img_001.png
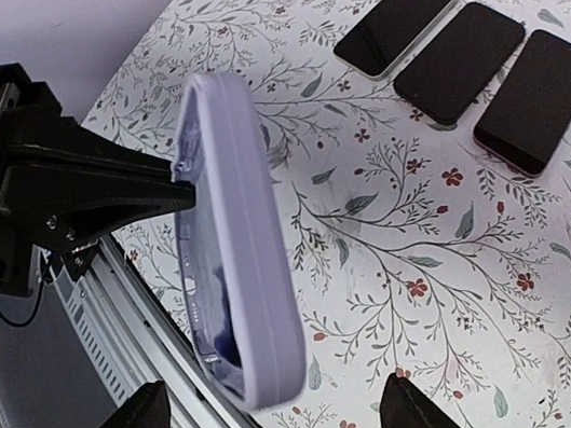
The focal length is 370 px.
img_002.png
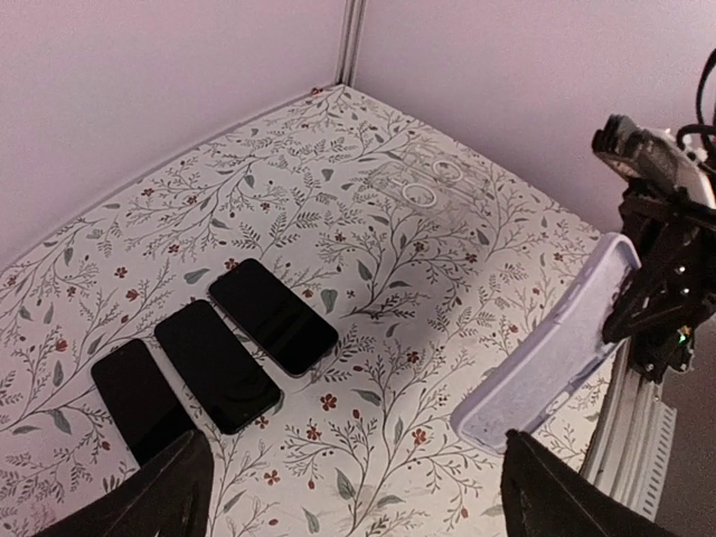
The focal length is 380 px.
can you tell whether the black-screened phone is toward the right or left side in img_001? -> right
